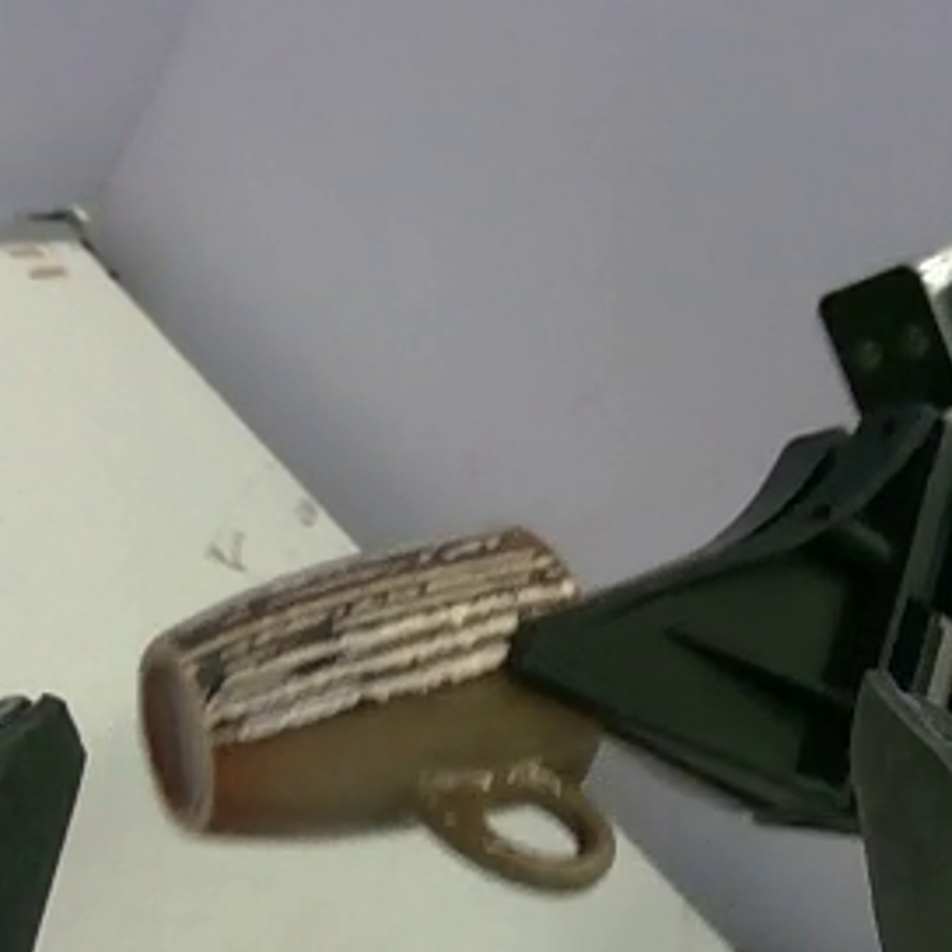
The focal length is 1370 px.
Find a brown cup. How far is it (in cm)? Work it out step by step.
Location: (341, 698)
Edges: (157, 773), (557, 707)
Span in pixels = √((557 − 157)² + (773 − 707)²) = 405 px
True span ≈ 8.4 cm
Distance from the camera = focal length × true span ÷ span in pixels = 1370 × 8.4 ÷ 405 = 28.4 cm
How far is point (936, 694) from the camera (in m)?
0.30
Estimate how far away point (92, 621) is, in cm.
66.8
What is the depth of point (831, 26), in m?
0.68
